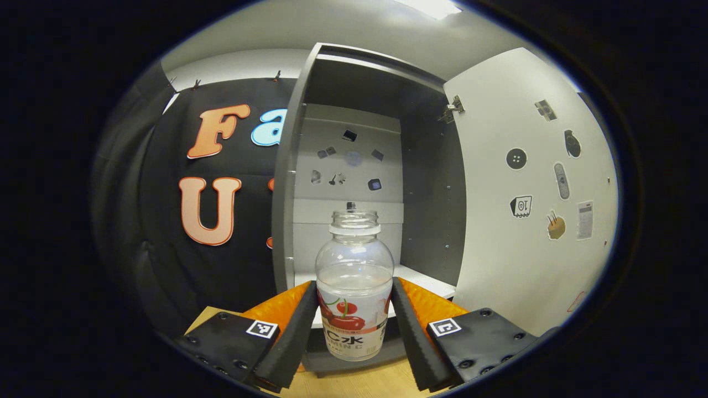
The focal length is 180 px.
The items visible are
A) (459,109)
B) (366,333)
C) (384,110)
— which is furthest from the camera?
(384,110)

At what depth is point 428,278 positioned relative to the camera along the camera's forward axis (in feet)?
1.330

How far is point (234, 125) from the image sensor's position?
61.6 cm

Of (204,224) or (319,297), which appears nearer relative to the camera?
(319,297)

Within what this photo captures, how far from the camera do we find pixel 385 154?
60.4 cm

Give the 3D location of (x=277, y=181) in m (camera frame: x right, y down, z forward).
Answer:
(-0.089, -0.027, 0.195)

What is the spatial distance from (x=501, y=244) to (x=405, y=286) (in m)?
0.247

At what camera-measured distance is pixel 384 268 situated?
122 mm

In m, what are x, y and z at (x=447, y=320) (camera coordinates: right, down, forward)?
(0.052, 0.073, 0.064)

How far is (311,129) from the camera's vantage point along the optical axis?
0.535 meters

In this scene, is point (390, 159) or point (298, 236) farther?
point (390, 159)

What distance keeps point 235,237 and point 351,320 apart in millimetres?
631

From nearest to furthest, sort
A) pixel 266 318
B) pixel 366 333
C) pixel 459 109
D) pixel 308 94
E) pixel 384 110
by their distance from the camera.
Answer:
pixel 266 318
pixel 366 333
pixel 459 109
pixel 308 94
pixel 384 110

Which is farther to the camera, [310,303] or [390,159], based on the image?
[390,159]

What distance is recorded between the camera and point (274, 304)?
96 millimetres

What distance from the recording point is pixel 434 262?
0.408 metres

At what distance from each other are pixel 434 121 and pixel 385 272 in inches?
19.60

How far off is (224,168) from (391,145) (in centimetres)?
68.0

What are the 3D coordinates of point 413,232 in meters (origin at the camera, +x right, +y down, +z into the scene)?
(0.190, 0.112, 0.519)

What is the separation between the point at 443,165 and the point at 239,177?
0.710m

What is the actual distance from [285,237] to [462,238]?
1.160ft

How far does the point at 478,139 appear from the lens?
28.4 centimetres

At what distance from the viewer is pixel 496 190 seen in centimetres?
24.9
